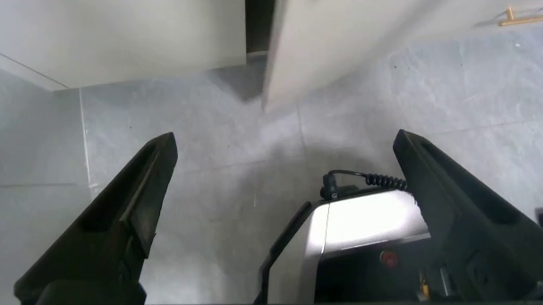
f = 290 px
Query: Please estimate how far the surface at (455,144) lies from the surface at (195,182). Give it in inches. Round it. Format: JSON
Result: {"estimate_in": 28}
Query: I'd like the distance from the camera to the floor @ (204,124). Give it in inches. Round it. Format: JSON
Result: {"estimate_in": 30}
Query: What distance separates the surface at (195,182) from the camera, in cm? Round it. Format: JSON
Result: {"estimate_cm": 75}
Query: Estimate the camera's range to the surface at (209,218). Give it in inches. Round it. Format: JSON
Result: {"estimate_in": 30}
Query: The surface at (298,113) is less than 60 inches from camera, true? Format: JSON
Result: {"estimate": true}
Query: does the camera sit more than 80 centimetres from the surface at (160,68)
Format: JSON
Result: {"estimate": false}
